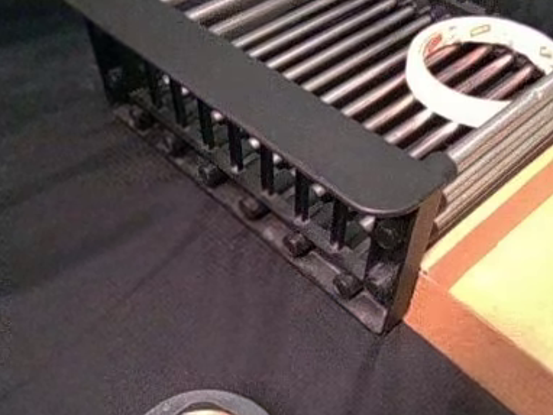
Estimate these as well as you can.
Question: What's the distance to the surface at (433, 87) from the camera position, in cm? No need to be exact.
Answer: approx. 32 centimeters

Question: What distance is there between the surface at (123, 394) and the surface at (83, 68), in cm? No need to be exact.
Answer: approx. 24 centimeters

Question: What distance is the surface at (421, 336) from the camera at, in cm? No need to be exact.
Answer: approx. 24 centimeters

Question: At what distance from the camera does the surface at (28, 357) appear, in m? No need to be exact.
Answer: approx. 0.24 meters

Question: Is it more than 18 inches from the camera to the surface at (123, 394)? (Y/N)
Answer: N

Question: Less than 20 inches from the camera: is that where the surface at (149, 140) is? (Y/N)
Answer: Y

